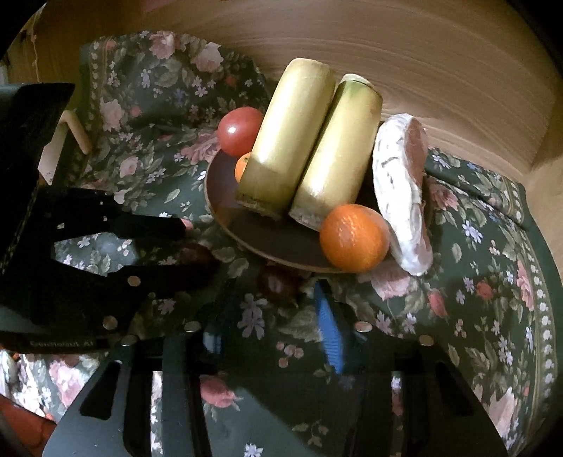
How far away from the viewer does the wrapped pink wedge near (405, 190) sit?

9.6 cm

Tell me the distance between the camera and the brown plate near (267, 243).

13.3 cm

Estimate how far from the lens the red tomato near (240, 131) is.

16.0 cm

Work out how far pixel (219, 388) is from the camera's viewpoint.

9.1 cm

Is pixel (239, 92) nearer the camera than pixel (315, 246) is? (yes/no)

no

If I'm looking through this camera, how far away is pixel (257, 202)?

13.0 cm

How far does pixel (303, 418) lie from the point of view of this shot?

7.9 cm

